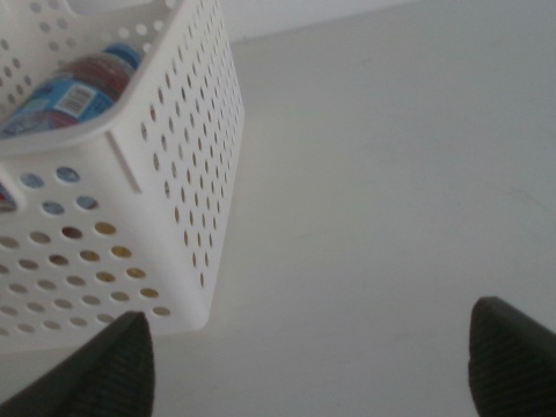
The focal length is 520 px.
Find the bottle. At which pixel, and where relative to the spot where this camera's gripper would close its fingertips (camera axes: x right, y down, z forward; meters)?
[74, 87], offset (-0.134, -0.104, 0.212)

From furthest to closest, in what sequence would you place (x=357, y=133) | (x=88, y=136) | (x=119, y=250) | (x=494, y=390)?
(x=357, y=133) > (x=119, y=250) > (x=88, y=136) > (x=494, y=390)

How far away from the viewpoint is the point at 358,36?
55.8 centimetres

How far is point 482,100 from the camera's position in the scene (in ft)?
1.329

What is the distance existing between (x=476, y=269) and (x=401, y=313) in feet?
0.162

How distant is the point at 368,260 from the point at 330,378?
0.261ft

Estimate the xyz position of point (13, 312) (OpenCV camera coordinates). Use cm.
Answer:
(-13.6, 5.4, 27.9)

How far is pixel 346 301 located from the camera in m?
0.286

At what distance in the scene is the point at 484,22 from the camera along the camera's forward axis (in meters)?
0.510

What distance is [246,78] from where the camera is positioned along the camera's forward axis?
54.4cm

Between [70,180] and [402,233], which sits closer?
[70,180]

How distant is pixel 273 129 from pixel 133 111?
0.246 m

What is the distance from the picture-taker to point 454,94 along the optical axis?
0.422 m

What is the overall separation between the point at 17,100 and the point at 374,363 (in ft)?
1.106

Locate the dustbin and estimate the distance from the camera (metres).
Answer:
[177,139], 0.263 metres

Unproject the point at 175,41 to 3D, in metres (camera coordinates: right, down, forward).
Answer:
(-0.052, -0.086, 0.274)

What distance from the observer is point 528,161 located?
0.337 m

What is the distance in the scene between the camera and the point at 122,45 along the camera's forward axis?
419 mm

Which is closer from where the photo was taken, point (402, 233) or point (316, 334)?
point (316, 334)
